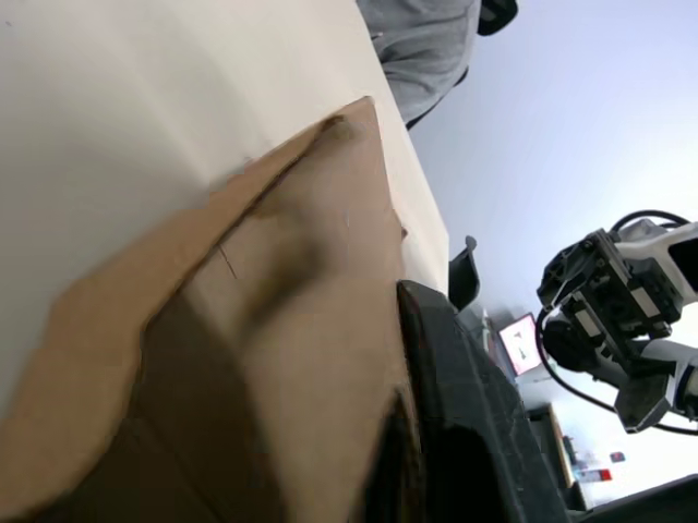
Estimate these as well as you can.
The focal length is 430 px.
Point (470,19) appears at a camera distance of 859 mm.
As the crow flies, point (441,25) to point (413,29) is 56 mm.
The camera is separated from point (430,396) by 60 mm.
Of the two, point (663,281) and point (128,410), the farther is point (663,281).
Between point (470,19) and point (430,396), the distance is 974 mm.
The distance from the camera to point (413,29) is 857 mm.
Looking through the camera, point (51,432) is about 82 mm away.
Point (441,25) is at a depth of 856 mm.
